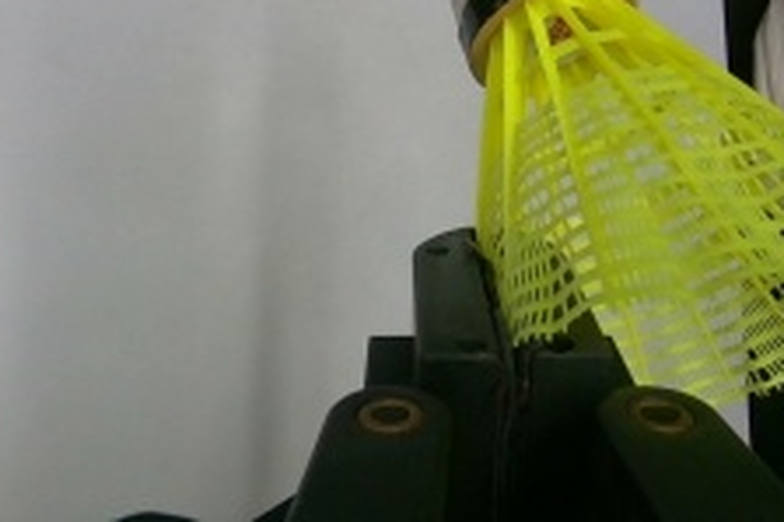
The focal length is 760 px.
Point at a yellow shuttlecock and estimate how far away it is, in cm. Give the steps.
Location: (680, 218)
Edge pixels: (522, 342), (744, 85)
Span in the image = √((744 − 522)² + (342 − 85)²) = 340 px
Physical span ≈ 4.1 cm
Depth = focal length × physical span ÷ span in the image = 760 × 4.1 ÷ 340 = 9.2 cm
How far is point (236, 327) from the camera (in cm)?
28.1
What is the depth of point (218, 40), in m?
0.30
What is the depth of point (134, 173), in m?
0.29
